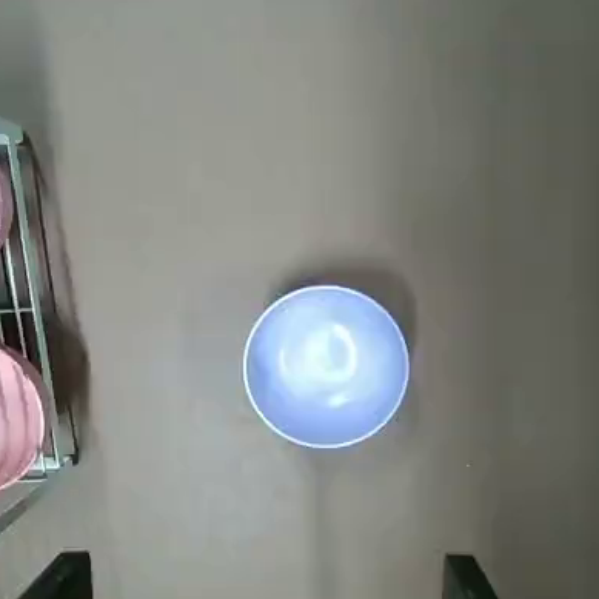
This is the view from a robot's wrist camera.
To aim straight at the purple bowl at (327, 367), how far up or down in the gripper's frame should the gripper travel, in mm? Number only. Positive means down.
-6

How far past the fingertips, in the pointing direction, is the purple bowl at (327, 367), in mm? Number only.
377

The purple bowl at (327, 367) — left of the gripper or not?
No.

